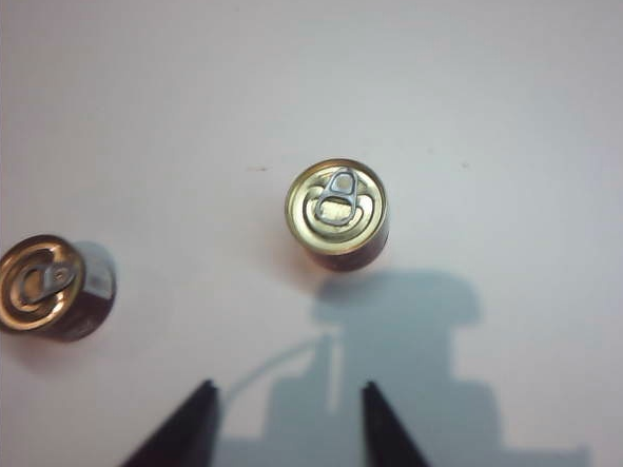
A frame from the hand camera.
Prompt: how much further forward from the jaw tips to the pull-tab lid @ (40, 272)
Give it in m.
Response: 0.141 metres

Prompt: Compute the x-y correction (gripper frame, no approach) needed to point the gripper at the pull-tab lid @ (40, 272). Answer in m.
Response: left: 0.156 metres, down: 0.083 metres

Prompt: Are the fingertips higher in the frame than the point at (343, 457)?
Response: yes

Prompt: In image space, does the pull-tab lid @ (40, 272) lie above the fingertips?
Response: yes

